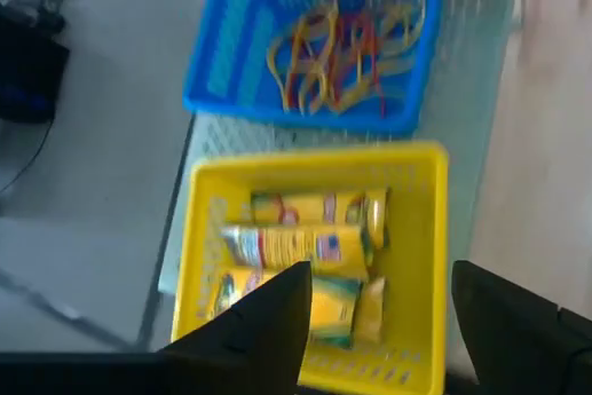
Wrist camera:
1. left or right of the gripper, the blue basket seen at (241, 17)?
Left
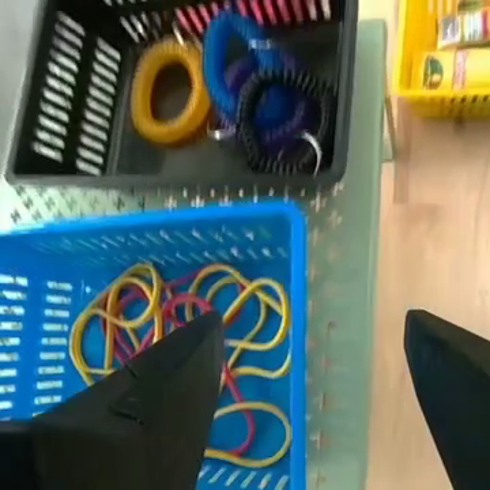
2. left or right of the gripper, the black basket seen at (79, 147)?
Left
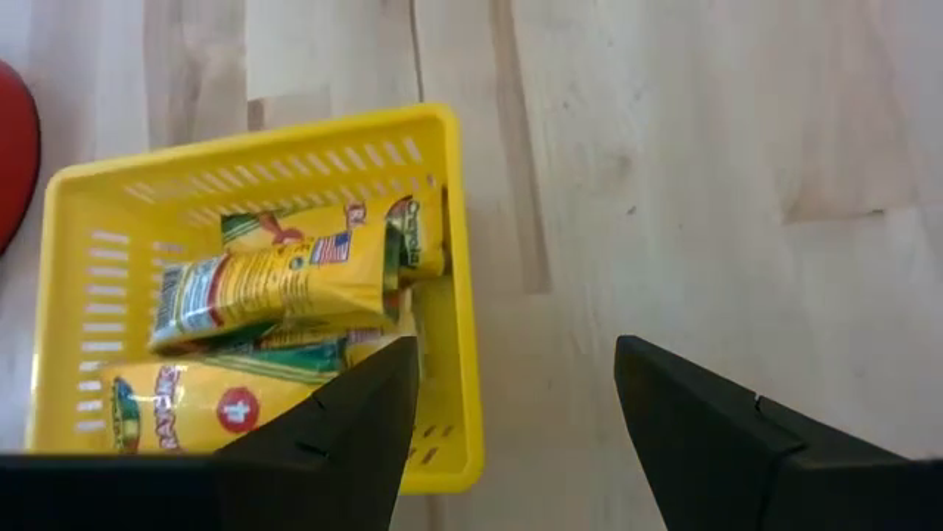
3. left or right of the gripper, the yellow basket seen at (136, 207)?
Left
